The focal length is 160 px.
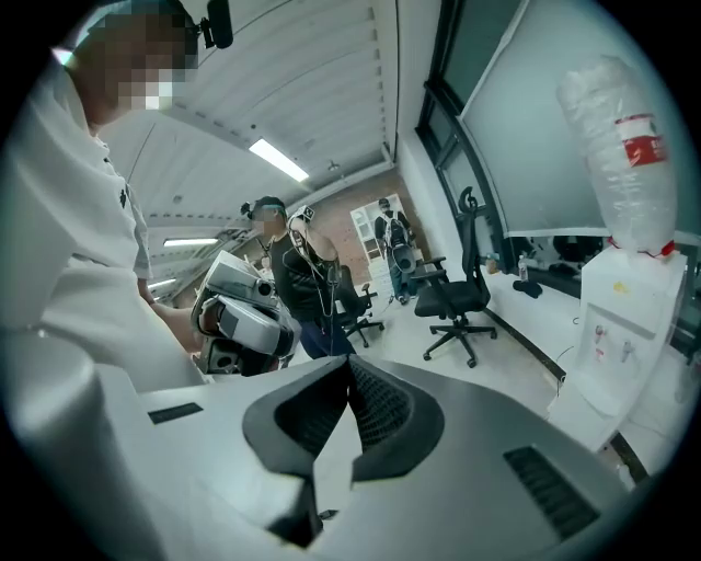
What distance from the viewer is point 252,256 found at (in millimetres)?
4217

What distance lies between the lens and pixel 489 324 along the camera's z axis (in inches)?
52.64

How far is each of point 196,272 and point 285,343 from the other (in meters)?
6.582

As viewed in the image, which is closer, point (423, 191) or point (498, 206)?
point (498, 206)

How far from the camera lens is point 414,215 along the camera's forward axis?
3.236 metres

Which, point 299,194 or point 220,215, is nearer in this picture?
point 220,215

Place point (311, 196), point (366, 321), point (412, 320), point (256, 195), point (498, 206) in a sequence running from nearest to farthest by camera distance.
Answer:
point (498, 206) → point (412, 320) → point (366, 321) → point (256, 195) → point (311, 196)

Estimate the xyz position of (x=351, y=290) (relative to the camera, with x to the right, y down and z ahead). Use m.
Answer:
(-0.006, 0.151, 1.901)

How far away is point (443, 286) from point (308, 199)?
3130 mm

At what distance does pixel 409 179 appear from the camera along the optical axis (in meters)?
2.792

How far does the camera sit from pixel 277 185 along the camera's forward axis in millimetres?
2798

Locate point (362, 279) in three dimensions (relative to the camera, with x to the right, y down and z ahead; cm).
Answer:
(24.1, 5.1, 383.7)

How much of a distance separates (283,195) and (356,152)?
1.752 meters

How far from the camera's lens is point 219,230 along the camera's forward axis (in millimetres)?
3115

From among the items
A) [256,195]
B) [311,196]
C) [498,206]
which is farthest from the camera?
[311,196]

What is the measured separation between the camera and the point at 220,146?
1.346m

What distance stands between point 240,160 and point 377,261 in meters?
2.801

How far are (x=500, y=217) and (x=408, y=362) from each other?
65.03 inches

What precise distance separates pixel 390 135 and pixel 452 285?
2676 mm

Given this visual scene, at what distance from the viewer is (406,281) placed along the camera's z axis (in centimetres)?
271.4

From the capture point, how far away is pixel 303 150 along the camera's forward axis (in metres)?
2.187

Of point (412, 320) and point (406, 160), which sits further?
point (406, 160)

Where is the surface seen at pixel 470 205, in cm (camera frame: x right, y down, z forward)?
(86.7, -52.8, 100.7)
